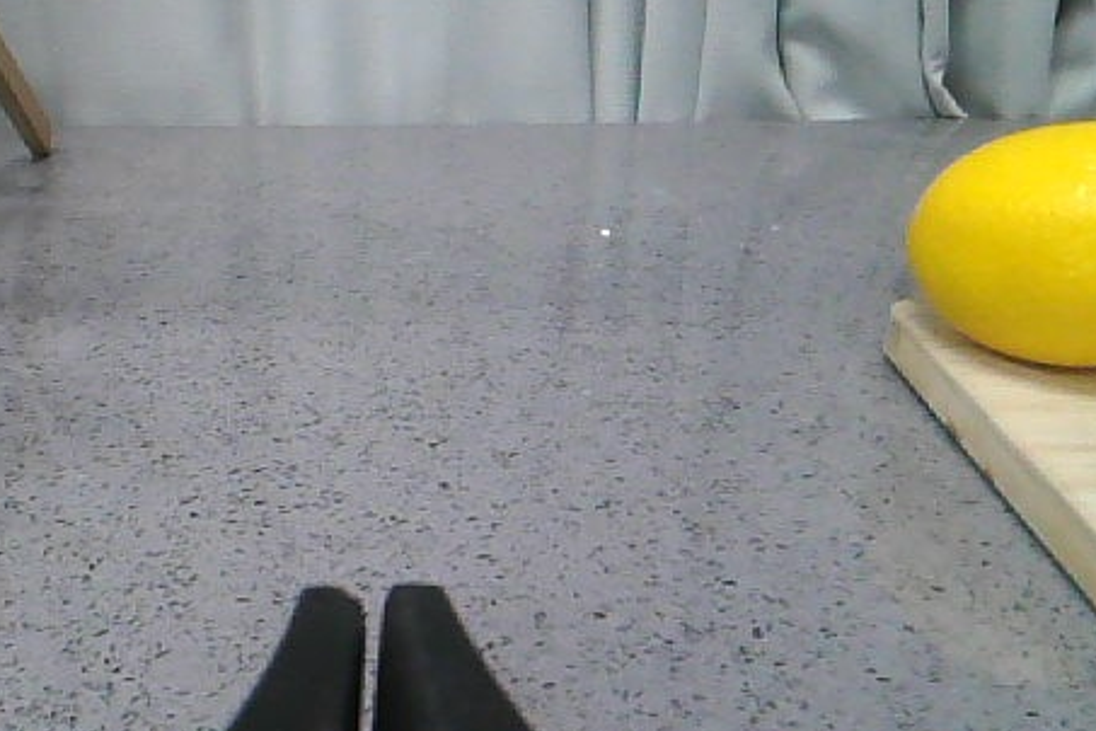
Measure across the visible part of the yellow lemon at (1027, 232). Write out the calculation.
True size ~ 6.2 cm
Edge pixels: (1027, 131), (1027, 359)
Size in pixels = 359 - 131 = 228 px
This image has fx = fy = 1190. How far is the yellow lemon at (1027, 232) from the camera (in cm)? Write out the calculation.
Distance from the camera = focal length * true size / size in pixels = 1190 * 6.2 / 228 = 32.4 cm
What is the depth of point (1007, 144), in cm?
33.0
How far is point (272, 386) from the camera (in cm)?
37.7
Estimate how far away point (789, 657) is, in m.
0.25
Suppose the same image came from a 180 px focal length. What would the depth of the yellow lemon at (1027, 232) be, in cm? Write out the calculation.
Distance from the camera = focal length * true size / size in pixels = 180 * 6.2 / 228 = 4.9 cm
